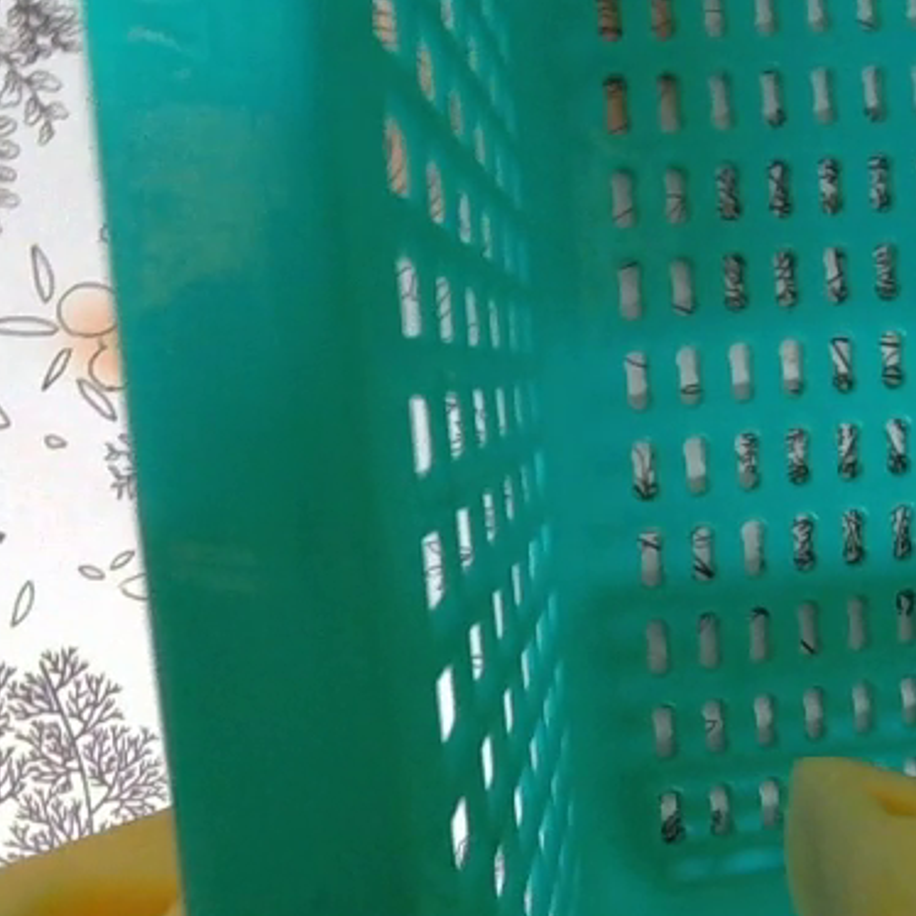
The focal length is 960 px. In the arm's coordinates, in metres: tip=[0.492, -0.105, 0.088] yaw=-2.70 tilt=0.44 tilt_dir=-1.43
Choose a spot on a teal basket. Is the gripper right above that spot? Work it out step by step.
Teal basket: pixel (726, 309)
Going straight down, the gripper lands at: (509, 654)
Error right in the image ≈ 0.035 m
Error up in the image ≈ 0.055 m
Image right, in the arm's axes = (cos(yaw), sin(yaw)) = (cos(-2.70), sin(-2.70)) = (-0.904, -0.427)
Image up, in the arm's axes = (-sin(yaw), cos(yaw)) = (0.427, -0.904)
Move = error right × image right + error up × image up = 0.035 × (-0.904, -0.427) + 0.055 × (0.427, -0.904) = (-0.008, -0.065) m
Goal = tip + move = (0.492, -0.105) + (-0.008, -0.065) = (0.484, -0.170) m
Length of the move = √((-0.008)² + (-0.065)²) = 0.065 m
Lined up (within 0.02 m)? 0.065 ≥ 0.02, so no
